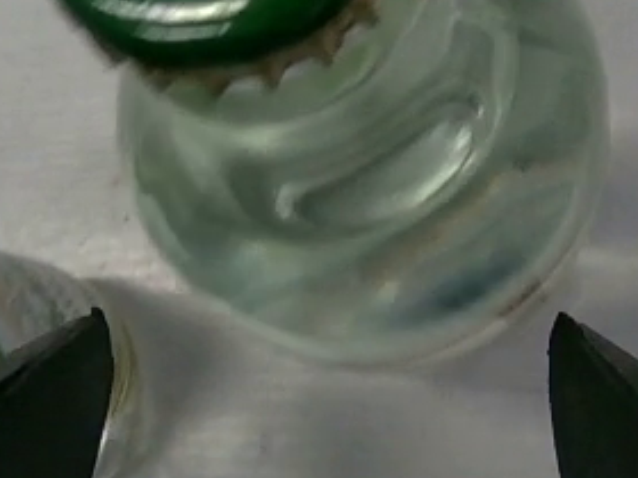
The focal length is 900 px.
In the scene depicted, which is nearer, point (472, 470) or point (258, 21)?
point (258, 21)

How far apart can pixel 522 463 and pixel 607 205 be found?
64mm

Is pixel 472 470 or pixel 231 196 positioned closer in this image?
pixel 231 196

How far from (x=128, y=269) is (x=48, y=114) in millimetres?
50

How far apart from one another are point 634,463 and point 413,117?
48mm

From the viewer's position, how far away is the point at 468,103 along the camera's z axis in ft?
0.287

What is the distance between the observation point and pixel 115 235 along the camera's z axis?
0.238 meters

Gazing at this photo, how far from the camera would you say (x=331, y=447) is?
8.57 inches

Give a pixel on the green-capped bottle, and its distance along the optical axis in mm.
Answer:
(363, 160), 86 mm

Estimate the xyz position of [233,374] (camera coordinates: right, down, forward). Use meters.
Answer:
(-0.021, 0.034, 0.226)

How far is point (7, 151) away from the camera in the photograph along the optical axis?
24.8cm

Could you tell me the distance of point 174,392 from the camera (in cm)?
22.8

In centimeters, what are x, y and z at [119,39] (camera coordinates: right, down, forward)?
(-1.3, -1.3, 6.0)

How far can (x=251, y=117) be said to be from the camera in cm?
7.3

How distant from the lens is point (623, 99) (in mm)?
214

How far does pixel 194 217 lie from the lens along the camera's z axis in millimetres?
97

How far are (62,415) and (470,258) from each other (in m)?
0.065

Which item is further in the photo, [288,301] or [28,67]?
[28,67]
